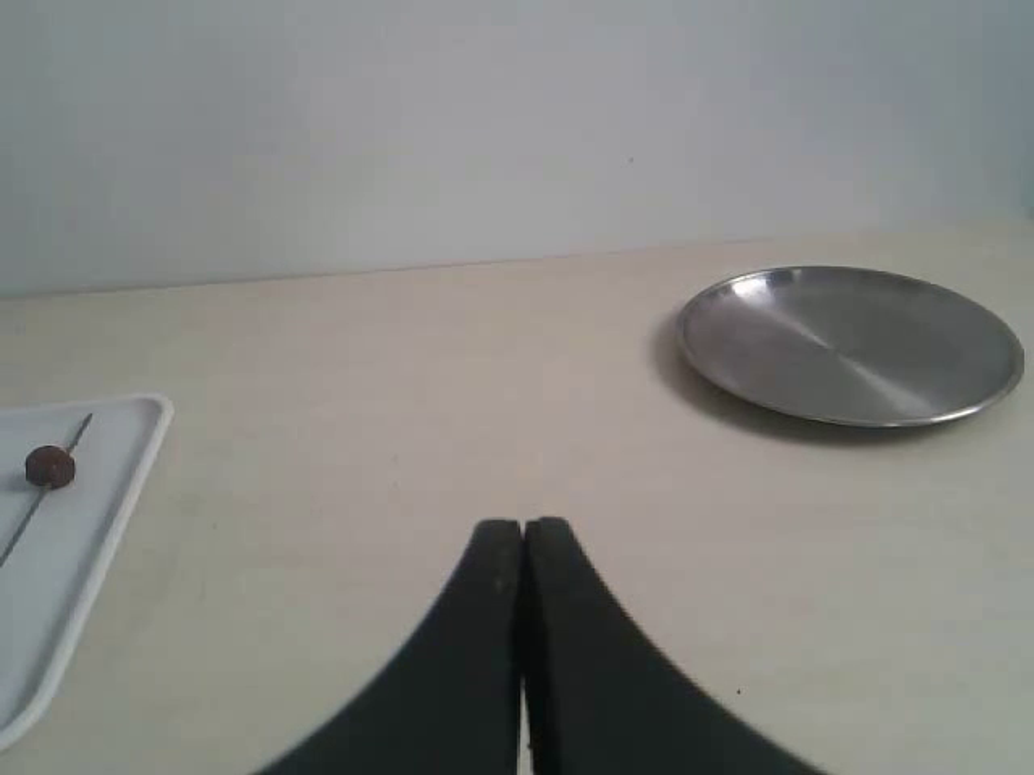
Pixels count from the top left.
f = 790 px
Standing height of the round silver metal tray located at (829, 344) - 0.016 meters
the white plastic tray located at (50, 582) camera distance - 0.382 meters
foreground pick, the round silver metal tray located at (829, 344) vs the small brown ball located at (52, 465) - the small brown ball
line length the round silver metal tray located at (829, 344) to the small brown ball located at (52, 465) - 0.476 meters
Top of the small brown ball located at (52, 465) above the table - 0.019 meters
